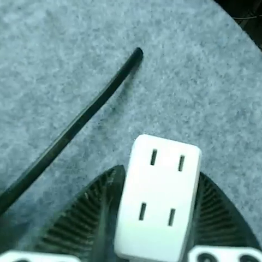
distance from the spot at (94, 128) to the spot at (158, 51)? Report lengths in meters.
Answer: Just about 0.066m.
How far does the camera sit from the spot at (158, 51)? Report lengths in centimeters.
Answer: The depth is 16.2cm.
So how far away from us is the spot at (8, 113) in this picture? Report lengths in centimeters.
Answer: It's roughly 14.9cm from the lens.
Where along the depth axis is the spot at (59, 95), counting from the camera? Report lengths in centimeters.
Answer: The depth is 15.3cm.
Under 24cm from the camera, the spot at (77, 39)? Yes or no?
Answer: Yes
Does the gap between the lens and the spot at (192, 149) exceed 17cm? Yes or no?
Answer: No
